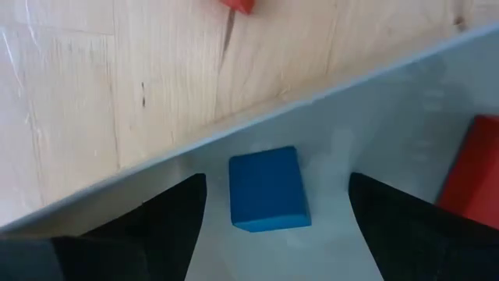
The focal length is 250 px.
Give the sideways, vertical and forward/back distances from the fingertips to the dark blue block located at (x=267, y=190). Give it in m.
0.003 left, 0.004 down, 0.004 forward

